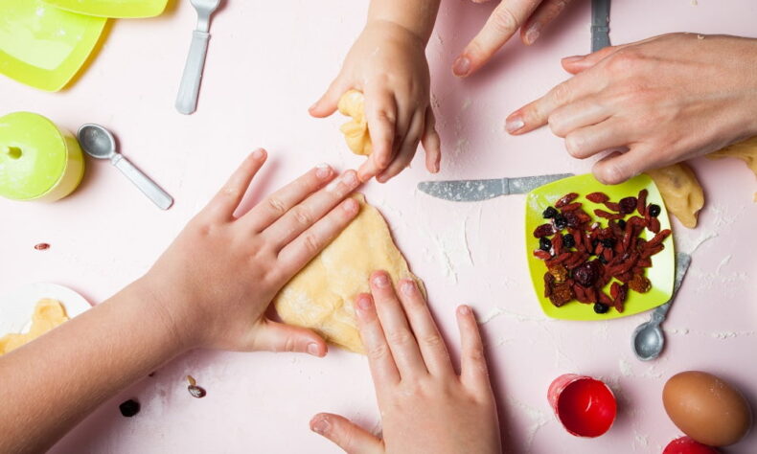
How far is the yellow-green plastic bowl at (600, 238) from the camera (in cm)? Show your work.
Edges: (524, 247), (676, 247)
Physical size across the view ≈ 9.0 cm
Size in the image = 676 − 524 = 152 px
Focal length ≈ 880 px
Distance from the camera = focal length × physical size / size in the image = 880 × 9.0 / 152 = 52.1 cm
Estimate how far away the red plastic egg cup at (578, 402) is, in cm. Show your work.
Edges: (547, 400), (617, 400)
Physical size across the view ≈ 4.0 cm
Size in the image = 617 − 547 = 70 px
Distance from the camera = focal length × physical size / size in the image = 880 × 4.0 / 70 = 50.3 cm
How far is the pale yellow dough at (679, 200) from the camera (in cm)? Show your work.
Edges: (664, 167), (696, 227)
Physical size across the view ≈ 4.0 cm
Size in the image = √((696 − 664)² + (227 − 167)²) = 68 px
Distance from the camera = focal length × physical size / size in the image = 880 × 4.0 / 68 = 51.8 cm
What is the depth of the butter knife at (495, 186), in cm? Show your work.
Edges: (418, 184), (572, 175)
Physical size across the view ≈ 9.3 cm
Size in the image = √((572 − 418)² + (184 − 175)²) = 154 px
Distance from the camera = focal length × physical size / size in the image = 880 × 9.3 / 154 = 53.1 cm
